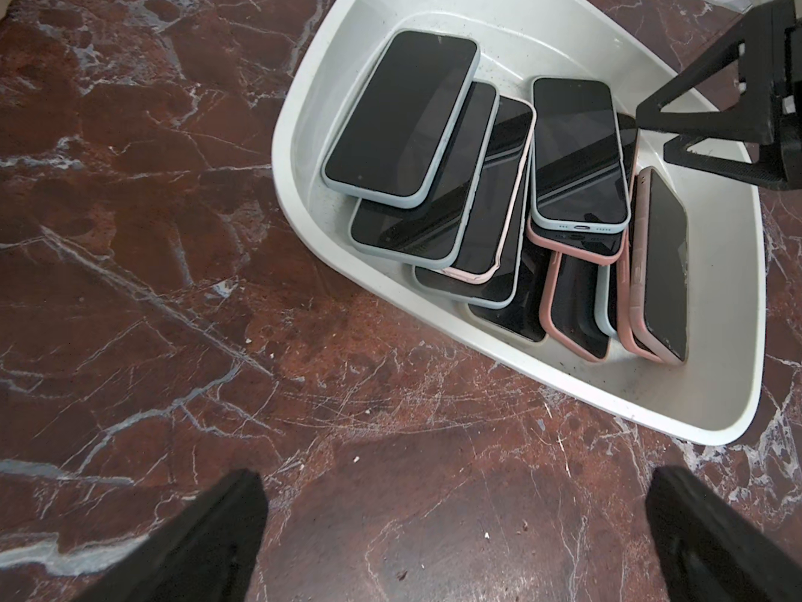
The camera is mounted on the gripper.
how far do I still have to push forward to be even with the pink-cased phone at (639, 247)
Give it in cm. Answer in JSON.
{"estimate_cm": 23.2}

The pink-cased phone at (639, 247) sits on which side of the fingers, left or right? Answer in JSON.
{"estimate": "right"}

